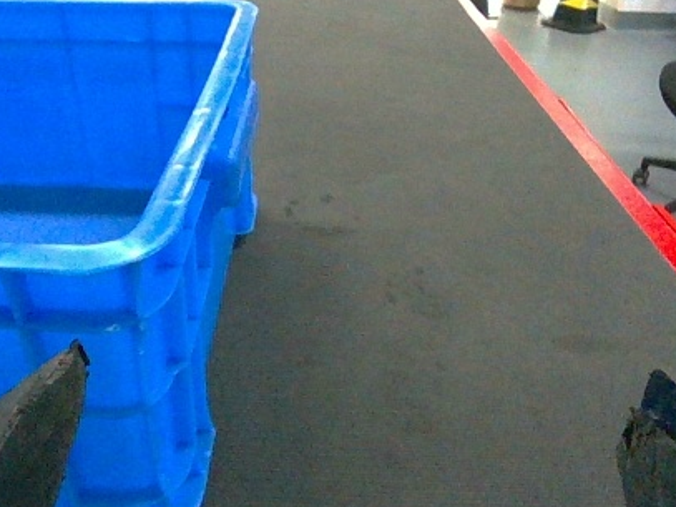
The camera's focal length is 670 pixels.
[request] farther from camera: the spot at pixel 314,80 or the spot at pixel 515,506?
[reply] the spot at pixel 314,80
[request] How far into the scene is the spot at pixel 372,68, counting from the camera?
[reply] 36.3 inches
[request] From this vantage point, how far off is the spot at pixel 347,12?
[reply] 46.0 inches
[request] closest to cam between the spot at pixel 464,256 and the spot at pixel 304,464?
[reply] the spot at pixel 304,464
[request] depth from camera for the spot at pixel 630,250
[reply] 22.1 inches
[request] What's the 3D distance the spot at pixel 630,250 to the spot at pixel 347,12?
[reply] 30.4 inches
